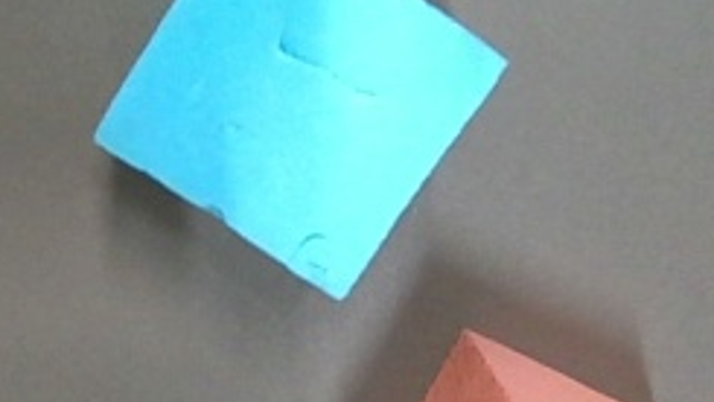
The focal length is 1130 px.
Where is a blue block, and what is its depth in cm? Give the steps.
Pixel: (301, 88)
Opposite edges: (173, 9), (423, 176)
Span in the image = √((423 - 173)² + (176 - 9)²) = 301 px
Real span ≈ 5.9 cm
Distance = focal length × real span / span in the image = 1130 × 5.9 / 301 = 22.1 cm
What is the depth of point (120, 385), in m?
0.306
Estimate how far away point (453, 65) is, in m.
0.219
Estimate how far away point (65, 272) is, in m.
0.296
